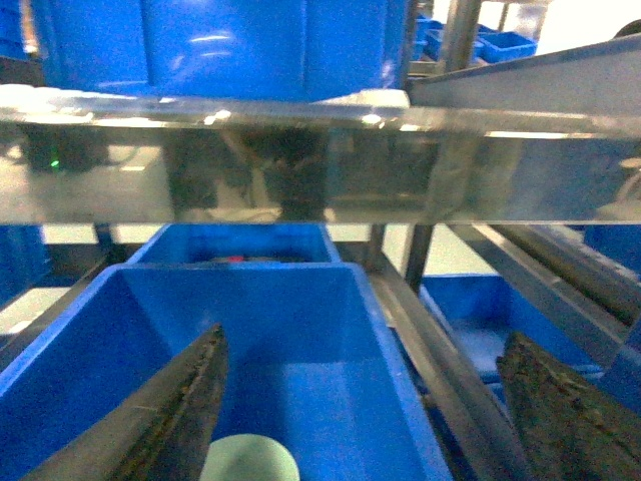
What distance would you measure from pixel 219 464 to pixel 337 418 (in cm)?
16.6

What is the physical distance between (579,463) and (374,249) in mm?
959

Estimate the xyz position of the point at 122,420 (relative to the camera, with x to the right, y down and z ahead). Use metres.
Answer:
(-0.035, 0.029, 0.067)

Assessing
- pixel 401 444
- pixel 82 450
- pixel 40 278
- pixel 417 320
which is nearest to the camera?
pixel 82 450

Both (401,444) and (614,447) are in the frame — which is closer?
(614,447)

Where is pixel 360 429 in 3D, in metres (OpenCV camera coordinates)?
(0.038, 0.223, 0.490)

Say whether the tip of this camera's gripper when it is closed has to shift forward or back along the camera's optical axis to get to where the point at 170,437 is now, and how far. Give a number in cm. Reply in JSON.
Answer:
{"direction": "back", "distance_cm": 3.1}

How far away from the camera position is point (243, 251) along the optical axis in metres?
1.032

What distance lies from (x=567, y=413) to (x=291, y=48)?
1.616ft

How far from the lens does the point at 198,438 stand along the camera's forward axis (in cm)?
8.3

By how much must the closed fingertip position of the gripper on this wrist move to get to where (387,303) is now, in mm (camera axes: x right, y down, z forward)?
(119, 99, 789)

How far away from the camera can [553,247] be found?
0.566 m

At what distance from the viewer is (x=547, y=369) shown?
8.1 centimetres

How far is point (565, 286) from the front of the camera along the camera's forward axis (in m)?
0.508

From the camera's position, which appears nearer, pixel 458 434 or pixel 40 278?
pixel 458 434

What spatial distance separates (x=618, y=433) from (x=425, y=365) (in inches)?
25.77

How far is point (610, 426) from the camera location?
0.067 metres

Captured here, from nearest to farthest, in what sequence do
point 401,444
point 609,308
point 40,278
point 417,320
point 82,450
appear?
point 82,450 → point 401,444 → point 609,308 → point 417,320 → point 40,278

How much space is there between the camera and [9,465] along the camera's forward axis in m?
0.327

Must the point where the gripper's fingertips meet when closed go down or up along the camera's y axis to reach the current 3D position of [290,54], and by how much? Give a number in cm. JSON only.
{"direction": "up", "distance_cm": 25.6}

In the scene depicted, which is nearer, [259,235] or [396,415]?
[396,415]

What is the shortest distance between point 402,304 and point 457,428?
342 millimetres

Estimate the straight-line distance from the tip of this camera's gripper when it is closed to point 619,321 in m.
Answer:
0.454

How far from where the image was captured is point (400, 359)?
38.8 cm

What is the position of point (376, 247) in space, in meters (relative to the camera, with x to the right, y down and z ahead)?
(0.120, -0.003, 1.027)

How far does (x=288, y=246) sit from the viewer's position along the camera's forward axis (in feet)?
3.438
